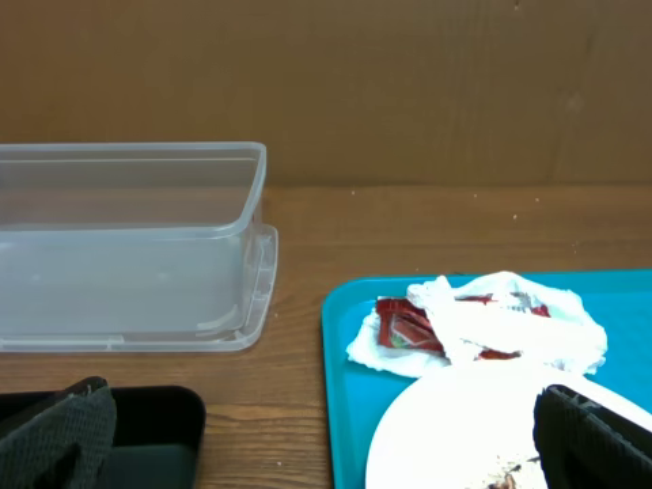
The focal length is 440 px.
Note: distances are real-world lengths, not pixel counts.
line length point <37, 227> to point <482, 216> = 20.3 inches.
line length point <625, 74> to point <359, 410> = 21.4 inches.
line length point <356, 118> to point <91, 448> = 21.0 inches.
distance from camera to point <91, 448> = 3.4 inches.
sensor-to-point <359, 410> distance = 11.3 inches.
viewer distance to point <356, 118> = 22.5 inches.
